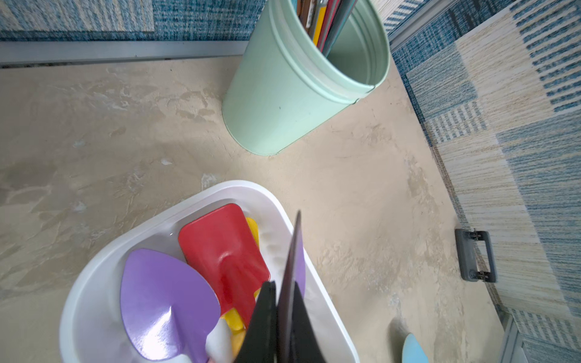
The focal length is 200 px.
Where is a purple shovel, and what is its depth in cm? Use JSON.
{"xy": [170, 305], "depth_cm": 17.6}
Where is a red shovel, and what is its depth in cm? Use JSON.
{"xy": [216, 240], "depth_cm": 20.0}
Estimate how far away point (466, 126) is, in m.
0.49
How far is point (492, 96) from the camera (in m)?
0.44
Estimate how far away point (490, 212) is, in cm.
49.8
